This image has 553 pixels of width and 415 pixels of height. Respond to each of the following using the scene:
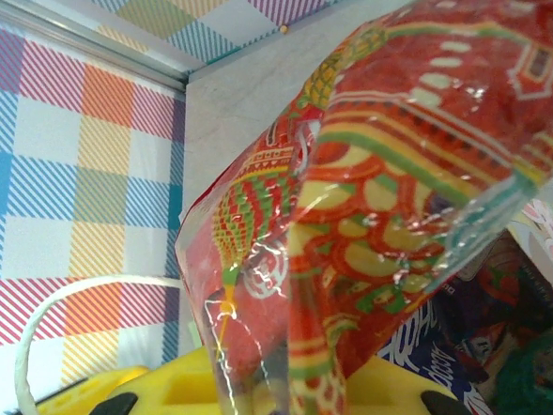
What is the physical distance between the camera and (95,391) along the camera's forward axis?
6.78 inches

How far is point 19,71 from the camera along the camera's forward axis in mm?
529

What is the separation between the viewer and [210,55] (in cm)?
65.6

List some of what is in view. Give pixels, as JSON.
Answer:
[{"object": "white cord handle", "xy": [29, 330]}]

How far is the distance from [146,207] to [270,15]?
0.386 m

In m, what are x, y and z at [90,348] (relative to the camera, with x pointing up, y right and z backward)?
(-0.223, -0.294, -0.571)

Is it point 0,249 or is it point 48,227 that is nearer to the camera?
point 0,249

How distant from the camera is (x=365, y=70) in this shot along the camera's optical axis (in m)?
0.069

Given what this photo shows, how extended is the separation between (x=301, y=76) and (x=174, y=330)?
50.9 cm

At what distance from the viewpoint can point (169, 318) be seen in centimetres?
68.9

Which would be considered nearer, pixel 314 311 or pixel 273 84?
pixel 314 311

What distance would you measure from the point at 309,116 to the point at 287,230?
0.093 ft

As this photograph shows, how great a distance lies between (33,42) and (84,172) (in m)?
0.203

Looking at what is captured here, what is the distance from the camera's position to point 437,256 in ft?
0.202

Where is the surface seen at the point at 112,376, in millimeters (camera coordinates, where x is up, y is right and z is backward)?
(-84, -82, -180)

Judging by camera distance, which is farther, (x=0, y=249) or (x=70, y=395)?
(x=0, y=249)

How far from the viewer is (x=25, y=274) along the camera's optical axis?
51.2cm

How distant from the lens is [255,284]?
63mm
